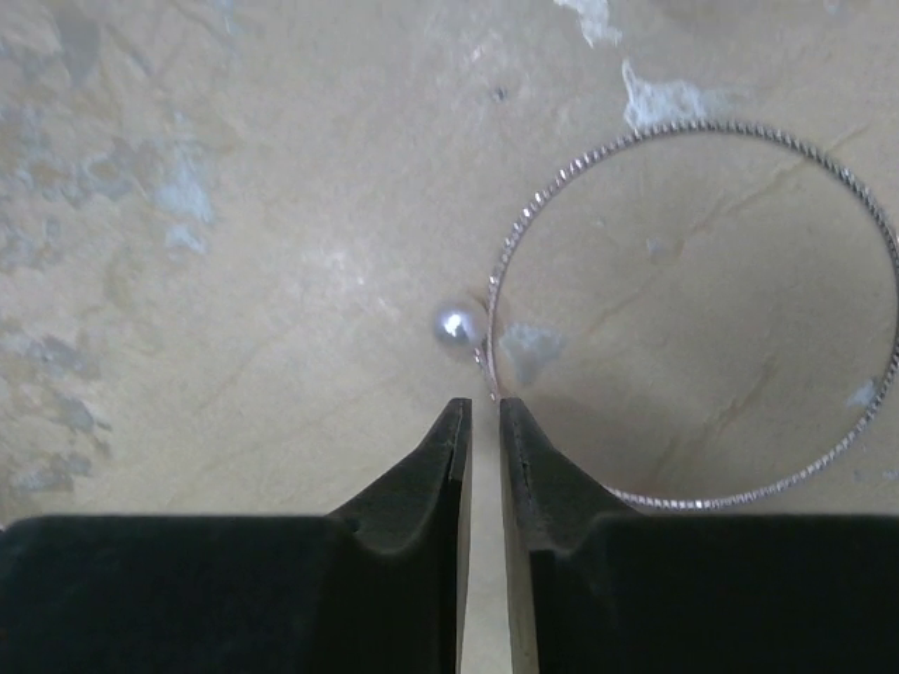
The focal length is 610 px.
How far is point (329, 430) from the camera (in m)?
0.184
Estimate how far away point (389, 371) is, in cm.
17.6
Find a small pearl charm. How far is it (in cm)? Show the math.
Position in the image: (461, 319)
Edges: (460, 298), (460, 358)
Size in pixels = 358 - 298 = 60 px
True size ~ 1.7 cm
Distance = focal length * true size / size in pixels = 610 * 1.7 / 60 = 17.3 cm
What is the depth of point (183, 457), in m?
0.197
